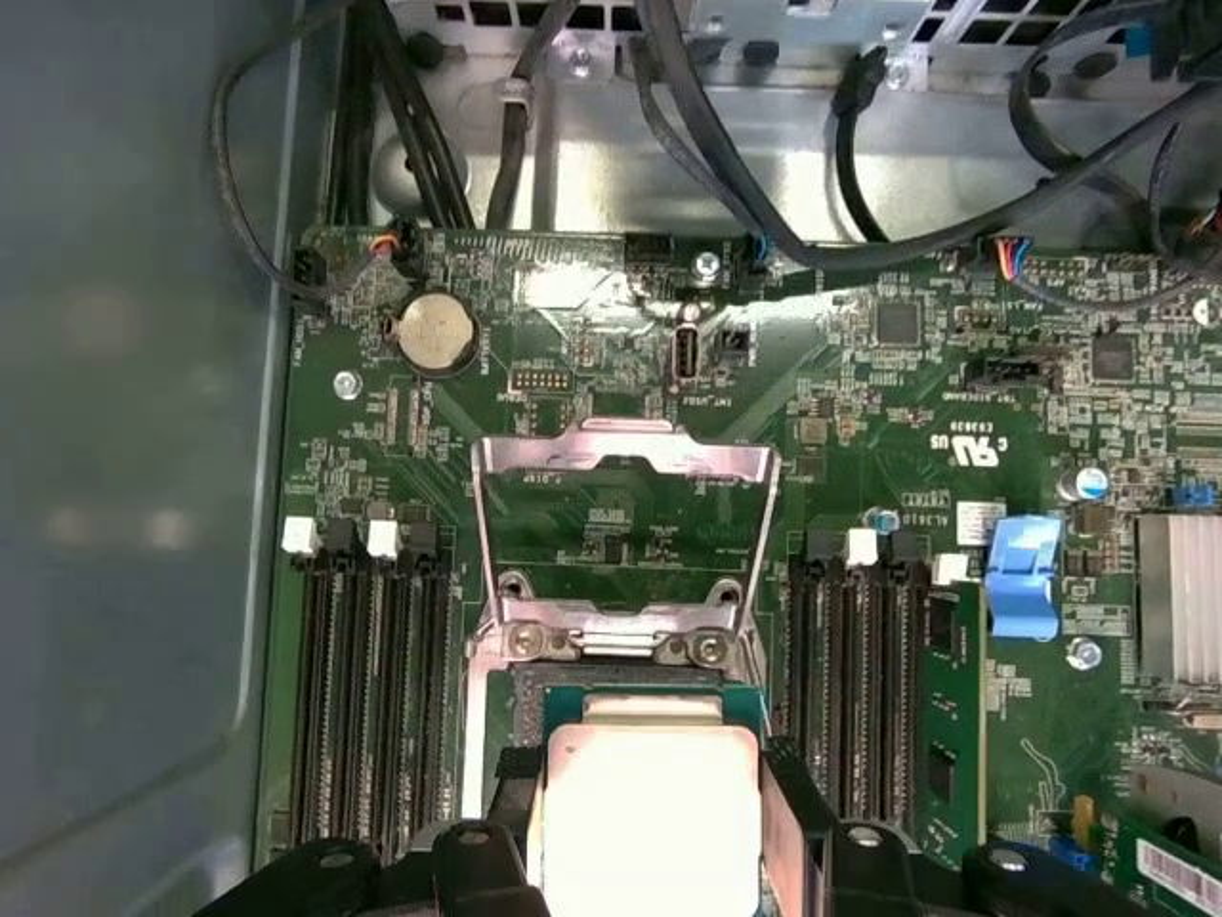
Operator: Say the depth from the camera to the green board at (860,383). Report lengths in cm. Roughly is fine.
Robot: 20 centimeters
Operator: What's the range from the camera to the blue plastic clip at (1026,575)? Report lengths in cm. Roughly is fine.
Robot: 19 centimeters
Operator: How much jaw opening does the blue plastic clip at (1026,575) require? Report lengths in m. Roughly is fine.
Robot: 0.02 meters
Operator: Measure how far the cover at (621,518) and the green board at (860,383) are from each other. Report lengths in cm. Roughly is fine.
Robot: 7 centimeters
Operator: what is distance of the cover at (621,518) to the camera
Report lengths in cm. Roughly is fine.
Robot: 20 centimeters
